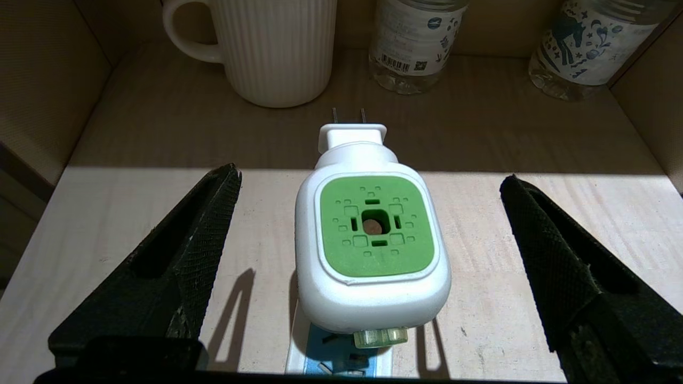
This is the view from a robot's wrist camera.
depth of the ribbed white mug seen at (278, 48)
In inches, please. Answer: 9.9 in
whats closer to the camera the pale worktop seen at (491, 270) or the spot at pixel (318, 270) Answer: the spot at pixel (318, 270)
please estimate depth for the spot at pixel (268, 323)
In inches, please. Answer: 8.1 in
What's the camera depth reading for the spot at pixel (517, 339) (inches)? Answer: 8.2 in
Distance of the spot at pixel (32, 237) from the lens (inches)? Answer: 8.8 in
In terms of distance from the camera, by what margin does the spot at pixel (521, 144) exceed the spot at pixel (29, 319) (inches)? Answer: 3.9 in
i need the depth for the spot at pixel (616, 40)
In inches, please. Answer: 10.7 in
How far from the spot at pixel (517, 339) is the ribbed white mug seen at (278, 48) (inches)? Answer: 10.0 in
